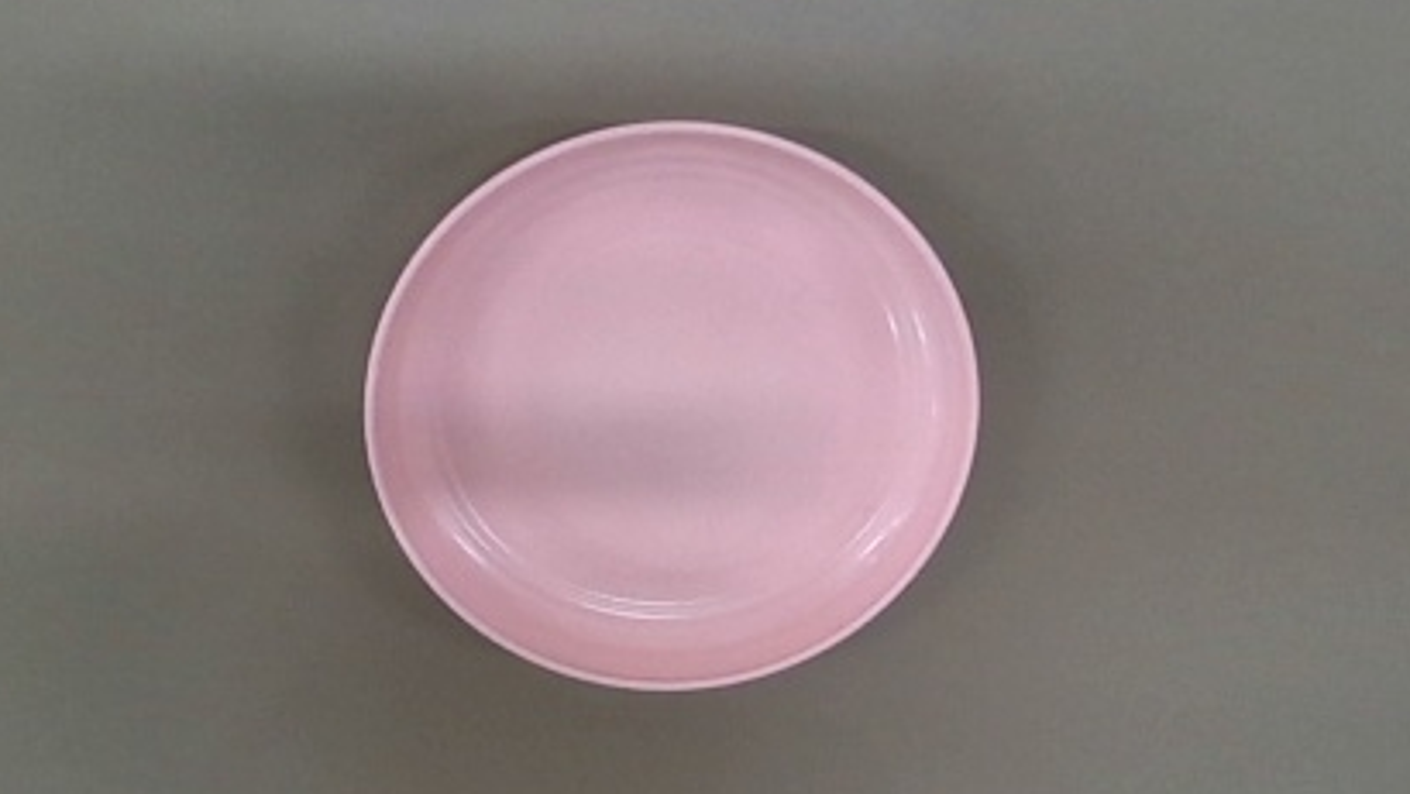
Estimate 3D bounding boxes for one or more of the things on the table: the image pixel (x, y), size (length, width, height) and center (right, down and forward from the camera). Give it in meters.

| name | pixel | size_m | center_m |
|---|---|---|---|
| pink plate | [662, 407] | [0.192, 0.190, 0.019] | [-0.011, 0.007, 0.444] |

